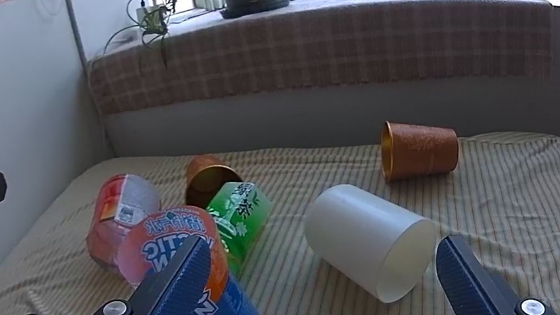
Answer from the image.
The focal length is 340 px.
With y measured upward from the image's bottom edge, which of the orange cup at (420, 150) or the white cup at (371, 250) comes first when sorting by y ascending?
1. the orange cup
2. the white cup
2. the white cup
Of the orange cup at (420, 150) and the white cup at (371, 250), is the white cup at (371, 250) the one that isn't nearer the camera?
1. yes
2. no
2. no
If you read the image row by row starting at the bottom edge, which of the white cup at (371, 250) or the orange cup at (420, 150) comes up first?
1. the white cup
2. the orange cup
1. the white cup
Would the white cup at (371, 250) have to move rightward in the picture to reach its centre?
1. yes
2. no
2. no
